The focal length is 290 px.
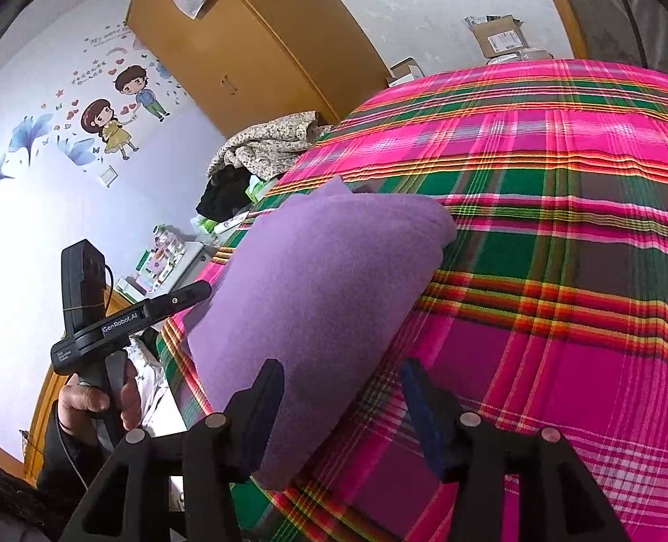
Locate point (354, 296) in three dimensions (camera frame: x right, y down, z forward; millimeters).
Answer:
(10, 13, 146)

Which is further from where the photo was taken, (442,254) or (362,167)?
(362,167)

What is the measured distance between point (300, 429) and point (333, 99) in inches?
46.83

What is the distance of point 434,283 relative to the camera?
0.167m

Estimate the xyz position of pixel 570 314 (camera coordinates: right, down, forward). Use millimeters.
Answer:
(116, 19, 103)

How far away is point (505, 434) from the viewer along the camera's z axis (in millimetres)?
65

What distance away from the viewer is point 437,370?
0.130 meters

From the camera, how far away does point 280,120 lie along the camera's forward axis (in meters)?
0.945

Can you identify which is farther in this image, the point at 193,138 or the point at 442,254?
the point at 193,138

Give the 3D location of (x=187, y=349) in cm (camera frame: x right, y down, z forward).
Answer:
(-16.9, 8.7, 28.6)

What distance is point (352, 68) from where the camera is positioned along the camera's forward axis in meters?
1.064

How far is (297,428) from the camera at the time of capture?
4.79 inches

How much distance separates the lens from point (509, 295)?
0.430ft

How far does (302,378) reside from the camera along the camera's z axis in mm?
132

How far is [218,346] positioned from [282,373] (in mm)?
82

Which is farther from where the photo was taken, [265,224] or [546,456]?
[265,224]

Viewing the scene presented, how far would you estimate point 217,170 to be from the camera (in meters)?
0.980

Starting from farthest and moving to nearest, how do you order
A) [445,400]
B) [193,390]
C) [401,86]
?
1. [401,86]
2. [193,390]
3. [445,400]

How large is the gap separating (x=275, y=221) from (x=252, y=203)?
0.804 m

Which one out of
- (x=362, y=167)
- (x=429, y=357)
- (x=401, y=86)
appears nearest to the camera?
(x=429, y=357)

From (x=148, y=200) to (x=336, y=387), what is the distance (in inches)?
62.63

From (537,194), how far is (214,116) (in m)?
1.684

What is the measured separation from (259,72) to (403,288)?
4.063 ft
